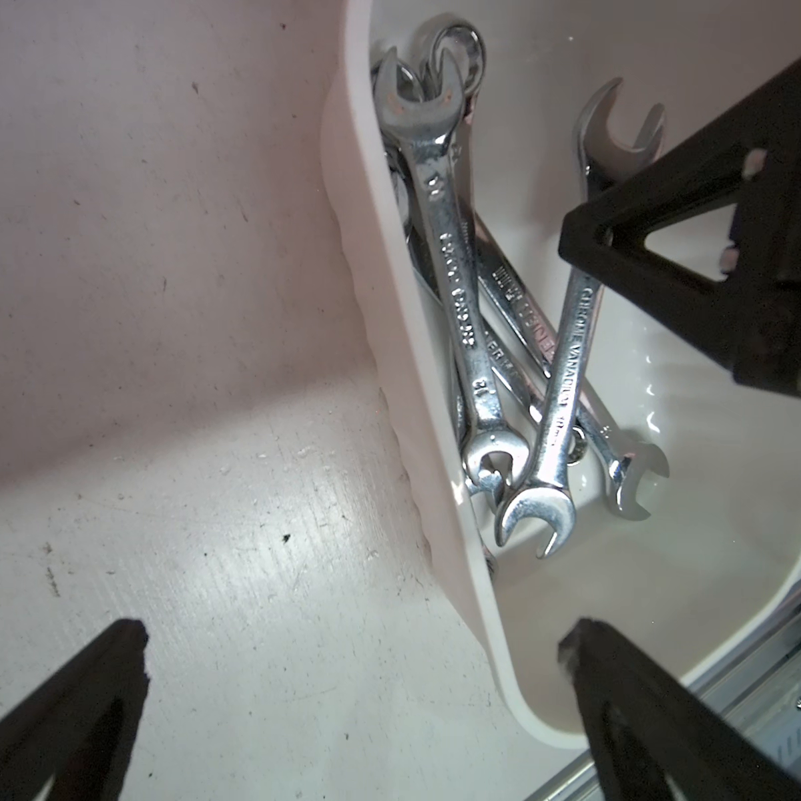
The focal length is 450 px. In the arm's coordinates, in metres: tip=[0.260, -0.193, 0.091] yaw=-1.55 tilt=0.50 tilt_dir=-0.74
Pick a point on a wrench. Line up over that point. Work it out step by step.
Wrench: at (420, 123)
Where the gripper would land: (282, 512)
Gap right in the image ≈ 0.047 m
Gap up in the image ≈ 0.129 m
Image right, in the arm's axes = (cos(yaw), sin(yaw)) = (cos(-1.55), sin(-1.55)) = (0.021, -1.000)
Image up, in the arm's axes = (-sin(yaw), cos(yaw)) = (1.000, 0.021)
Move = gap right × image right + gap up × image up = 0.047 × (0.021, -1.000) + 0.129 × (1.000, 0.021) = (0.130, -0.044) m
New position = tip + move = (0.260, -0.193) + (0.130, -0.044) = (0.390, -0.237) m
Distance to move = √(0.130² + (-0.044)²) = 0.137 m
Lined up before the move (within 0.02 m)? 0.137 ≥ 0.02, so no
